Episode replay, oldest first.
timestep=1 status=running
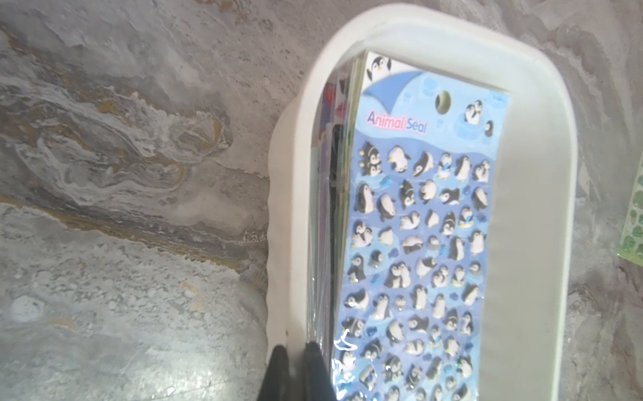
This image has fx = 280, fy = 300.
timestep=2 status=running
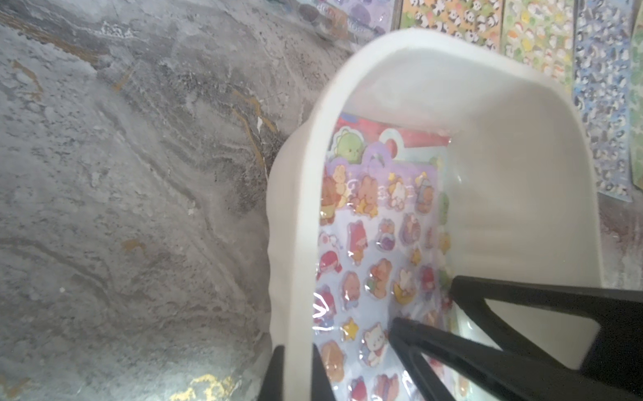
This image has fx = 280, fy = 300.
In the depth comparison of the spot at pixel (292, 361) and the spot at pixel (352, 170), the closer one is the spot at pixel (292, 361).
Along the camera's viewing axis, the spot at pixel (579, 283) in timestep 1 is 0.317 m out.
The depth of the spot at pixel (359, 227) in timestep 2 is 0.140 m.
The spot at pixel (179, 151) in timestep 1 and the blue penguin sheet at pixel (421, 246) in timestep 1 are 0.117 m apart.
